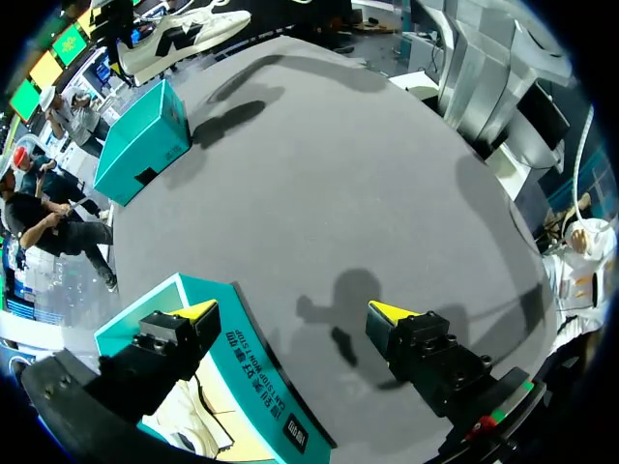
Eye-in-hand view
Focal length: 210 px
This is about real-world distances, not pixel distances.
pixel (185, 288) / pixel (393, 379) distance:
33.1 cm
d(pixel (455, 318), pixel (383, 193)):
25.9 cm
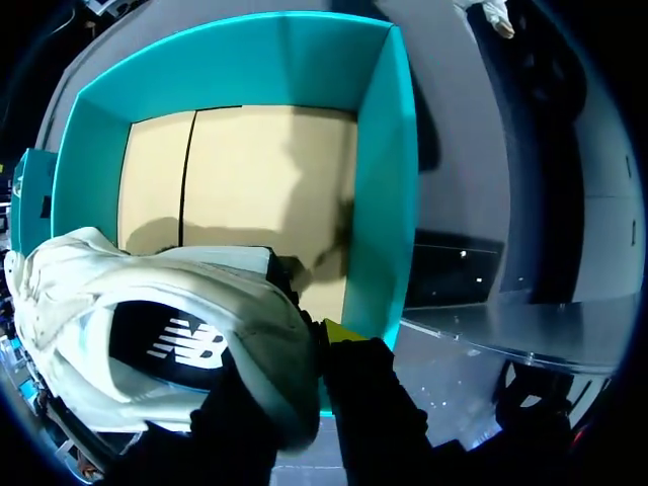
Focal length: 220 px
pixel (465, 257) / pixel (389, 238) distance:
21.6 cm
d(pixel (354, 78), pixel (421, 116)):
13.2 cm
